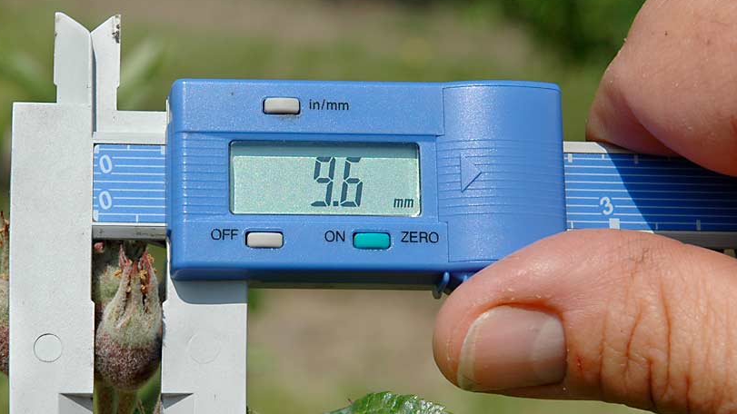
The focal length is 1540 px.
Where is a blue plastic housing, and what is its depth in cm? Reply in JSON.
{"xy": [455, 167], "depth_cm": 22.2}
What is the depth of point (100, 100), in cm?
22.5
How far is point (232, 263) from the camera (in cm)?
21.6
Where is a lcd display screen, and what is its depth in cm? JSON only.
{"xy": [323, 179], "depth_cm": 22.1}
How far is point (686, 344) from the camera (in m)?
0.220
